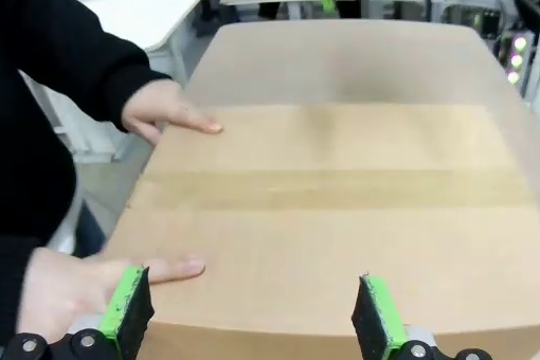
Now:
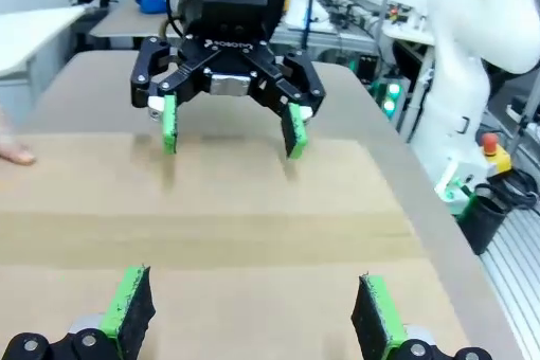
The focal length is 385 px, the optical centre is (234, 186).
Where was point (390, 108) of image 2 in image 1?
[517, 62]
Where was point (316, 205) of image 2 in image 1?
[447, 162]
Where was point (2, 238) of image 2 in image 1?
[204, 191]
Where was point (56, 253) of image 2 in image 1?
[251, 201]
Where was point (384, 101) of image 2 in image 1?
[510, 55]
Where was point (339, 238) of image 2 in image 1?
[464, 189]
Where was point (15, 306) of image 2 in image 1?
[223, 240]
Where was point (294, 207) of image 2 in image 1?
[430, 163]
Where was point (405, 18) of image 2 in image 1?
out of view
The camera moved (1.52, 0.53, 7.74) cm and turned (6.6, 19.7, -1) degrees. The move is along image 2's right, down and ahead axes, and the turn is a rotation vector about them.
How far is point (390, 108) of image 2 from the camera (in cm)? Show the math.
In image 1: (517, 62)
Lens distortion: too large to triangulate
Depth ~ 204.6 cm
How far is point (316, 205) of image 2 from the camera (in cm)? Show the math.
In image 1: (447, 162)
Lens distortion: too large to triangulate
Depth ~ 26.1 cm
